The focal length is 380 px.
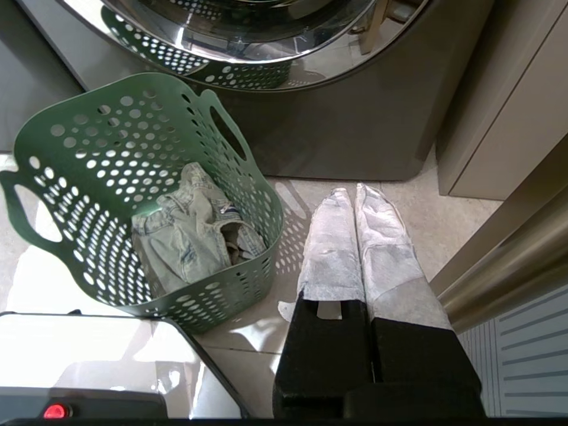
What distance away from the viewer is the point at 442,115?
67.6 cm

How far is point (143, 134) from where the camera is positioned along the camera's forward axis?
0.737 metres

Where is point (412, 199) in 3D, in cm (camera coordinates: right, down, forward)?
(29.7, -3.3, 85.7)

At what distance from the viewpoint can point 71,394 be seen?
0.499m

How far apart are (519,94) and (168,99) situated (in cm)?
56.1

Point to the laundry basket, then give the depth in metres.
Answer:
(89, 136), 0.697 metres

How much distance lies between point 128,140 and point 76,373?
1.335 feet

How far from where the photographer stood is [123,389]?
0.499 meters

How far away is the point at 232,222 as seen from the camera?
0.772m

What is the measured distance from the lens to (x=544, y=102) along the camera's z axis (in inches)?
21.51

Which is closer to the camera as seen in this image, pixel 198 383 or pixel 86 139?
pixel 198 383

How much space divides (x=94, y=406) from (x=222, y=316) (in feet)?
0.810

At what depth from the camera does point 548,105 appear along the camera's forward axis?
550 mm

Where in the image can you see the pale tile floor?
[413,219]

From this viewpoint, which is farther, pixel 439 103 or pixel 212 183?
pixel 212 183

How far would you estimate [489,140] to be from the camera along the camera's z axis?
25.33 inches

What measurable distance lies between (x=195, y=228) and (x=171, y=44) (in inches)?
14.43

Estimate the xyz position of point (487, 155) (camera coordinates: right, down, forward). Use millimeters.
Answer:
(381, -108, 681)

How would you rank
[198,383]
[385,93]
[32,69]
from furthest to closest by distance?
[32,69] → [385,93] → [198,383]
